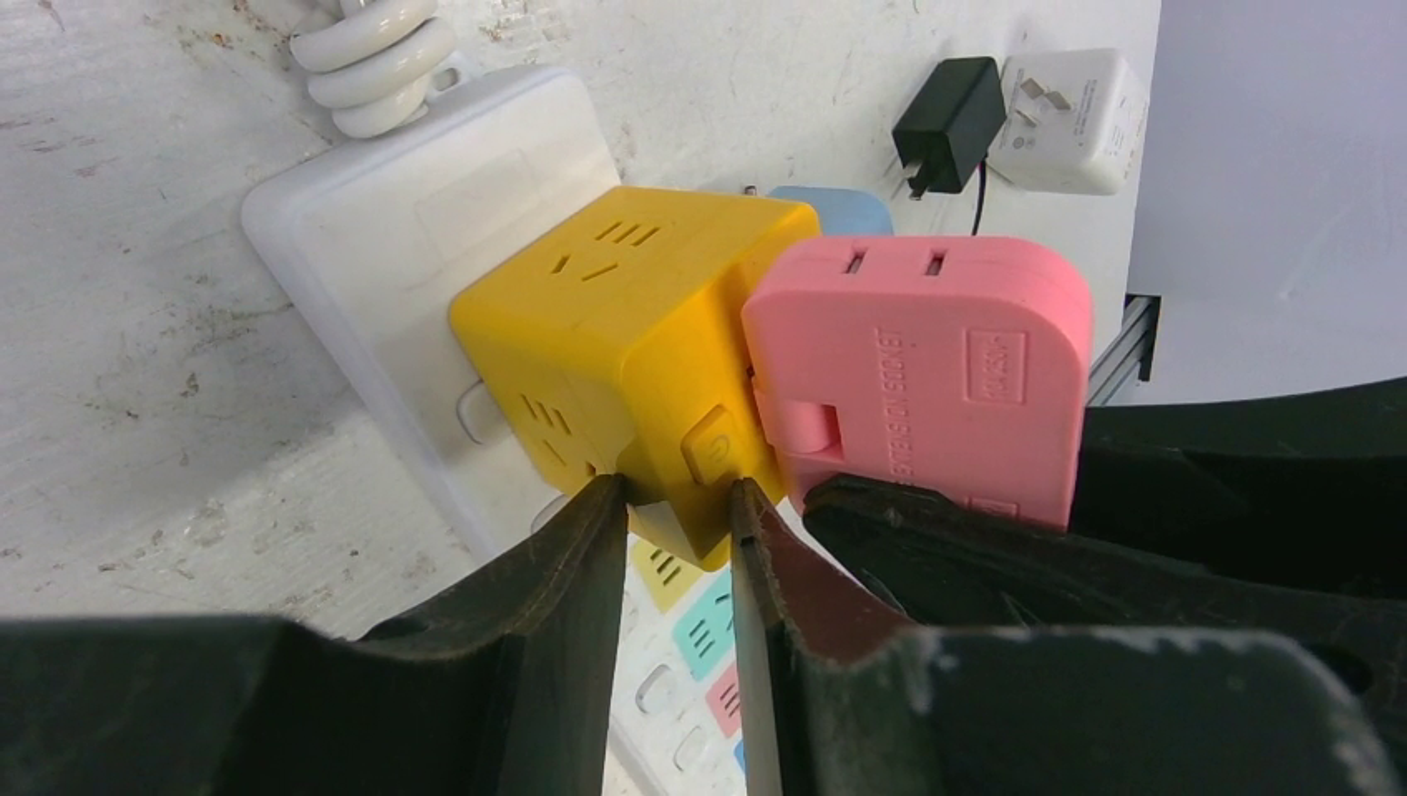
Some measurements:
Grasp planning: width of the black plug at (954, 116)?
=> 4.0 cm
how wide would u say the pink plug block at (921, 335) is
=> 5.3 cm
Is the black plug at (954, 116) farther from the camera than the yellow cube adapter at (598, 324), or is it the other way around?
=> The black plug
Can you tell how far the pink plug block at (921, 335) is from the camera?
=> 11.0 cm
Depth estimate for the white adapter at (1067, 145), please.
=> 34.3 cm
